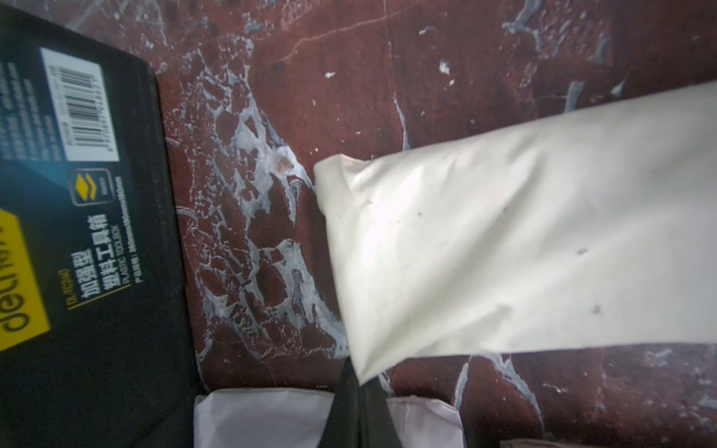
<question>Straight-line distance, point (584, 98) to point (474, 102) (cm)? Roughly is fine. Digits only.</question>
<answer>4</answer>
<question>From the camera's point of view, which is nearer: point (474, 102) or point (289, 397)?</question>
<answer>point (474, 102)</answer>
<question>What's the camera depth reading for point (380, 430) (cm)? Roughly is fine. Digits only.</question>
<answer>6</answer>
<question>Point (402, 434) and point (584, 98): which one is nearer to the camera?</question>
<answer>point (584, 98)</answer>
